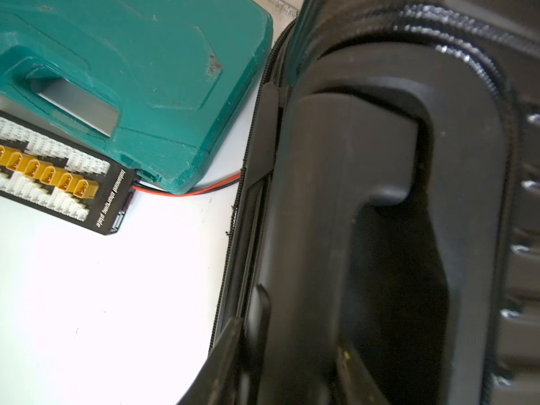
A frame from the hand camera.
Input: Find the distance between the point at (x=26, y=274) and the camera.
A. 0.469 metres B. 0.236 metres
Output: B
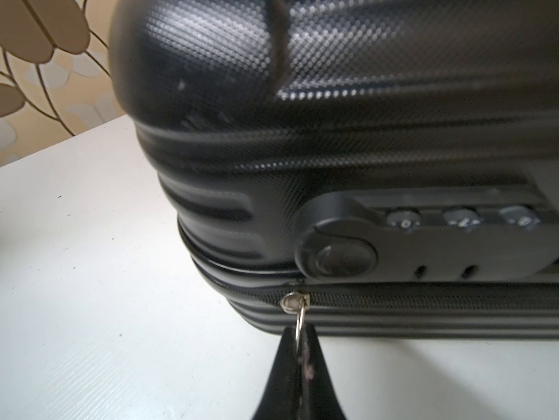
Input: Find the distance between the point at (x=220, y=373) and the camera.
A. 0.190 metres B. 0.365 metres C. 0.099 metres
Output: A
